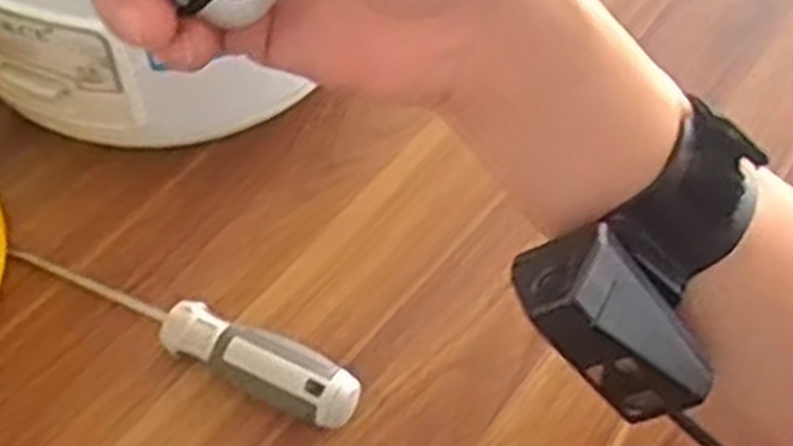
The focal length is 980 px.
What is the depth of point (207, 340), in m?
0.405
